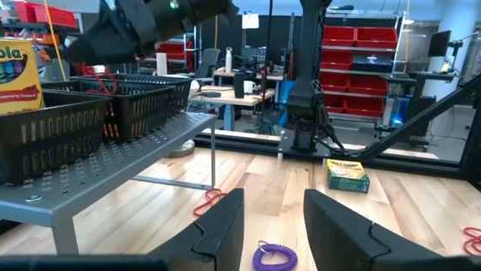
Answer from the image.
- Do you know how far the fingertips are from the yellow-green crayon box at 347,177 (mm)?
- 442 mm
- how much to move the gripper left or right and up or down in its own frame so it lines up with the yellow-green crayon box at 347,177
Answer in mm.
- 170 mm to the right and 159 mm down
